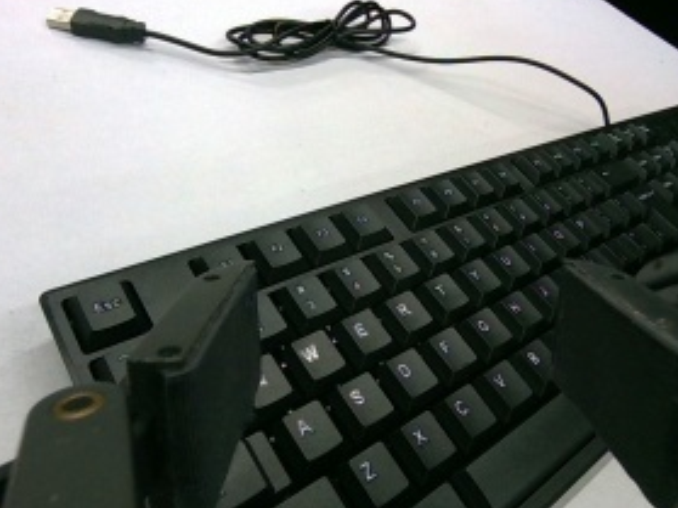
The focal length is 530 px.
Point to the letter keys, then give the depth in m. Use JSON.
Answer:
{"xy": [424, 358], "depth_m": 0.174}

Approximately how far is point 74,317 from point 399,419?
9.9 centimetres

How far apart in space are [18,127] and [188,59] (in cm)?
9.8

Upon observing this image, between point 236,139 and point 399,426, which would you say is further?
point 236,139

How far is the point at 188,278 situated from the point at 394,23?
29.2cm

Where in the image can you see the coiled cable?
(339, 30)

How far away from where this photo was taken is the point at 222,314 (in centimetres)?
8.3

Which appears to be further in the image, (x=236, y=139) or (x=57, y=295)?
(x=236, y=139)

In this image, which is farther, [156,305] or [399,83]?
[399,83]

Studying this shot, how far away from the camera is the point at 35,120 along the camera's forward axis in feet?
0.748

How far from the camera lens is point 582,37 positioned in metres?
0.472

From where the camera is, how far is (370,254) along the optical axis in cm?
19.3

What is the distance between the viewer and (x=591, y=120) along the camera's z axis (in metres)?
0.362

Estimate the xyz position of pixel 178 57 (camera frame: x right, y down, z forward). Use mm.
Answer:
(-85, -105, 287)

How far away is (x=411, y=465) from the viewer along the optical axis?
14.8 centimetres

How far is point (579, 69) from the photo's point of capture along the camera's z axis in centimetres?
41.9

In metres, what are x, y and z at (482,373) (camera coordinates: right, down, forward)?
(0.049, 0.041, 0.178)

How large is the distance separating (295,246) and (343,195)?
6.2cm

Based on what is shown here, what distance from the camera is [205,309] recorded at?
0.272ft
